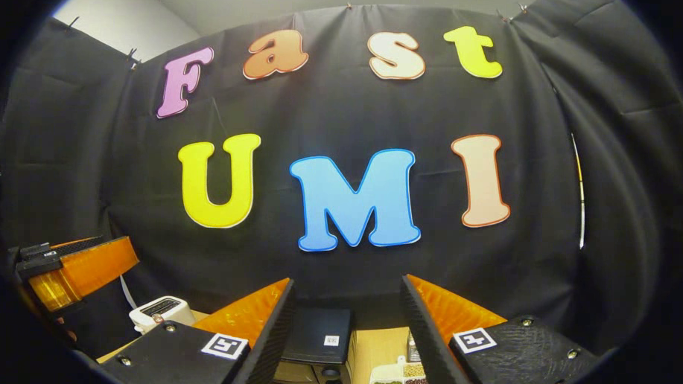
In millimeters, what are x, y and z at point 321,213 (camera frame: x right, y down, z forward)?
(-55, 67, 650)

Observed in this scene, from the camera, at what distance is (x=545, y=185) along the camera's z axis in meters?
0.543

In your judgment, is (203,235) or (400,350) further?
(203,235)

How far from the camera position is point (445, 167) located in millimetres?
614

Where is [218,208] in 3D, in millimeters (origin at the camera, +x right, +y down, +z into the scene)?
(-379, 60, 664)

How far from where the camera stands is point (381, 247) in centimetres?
63.6

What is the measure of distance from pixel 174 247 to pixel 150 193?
24.3 cm

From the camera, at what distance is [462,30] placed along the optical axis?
0.596 meters

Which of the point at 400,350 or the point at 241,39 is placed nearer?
the point at 400,350

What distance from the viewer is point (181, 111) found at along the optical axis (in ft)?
2.215

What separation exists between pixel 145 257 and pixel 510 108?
4.607ft

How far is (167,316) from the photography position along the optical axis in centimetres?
45.1

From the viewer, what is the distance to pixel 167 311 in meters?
0.480

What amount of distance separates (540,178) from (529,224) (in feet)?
0.542

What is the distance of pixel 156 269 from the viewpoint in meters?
0.643

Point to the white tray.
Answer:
(401, 380)

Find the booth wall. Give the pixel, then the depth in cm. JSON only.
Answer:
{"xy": [340, 266], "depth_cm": 64.8}

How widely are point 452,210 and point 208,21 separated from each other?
2398mm
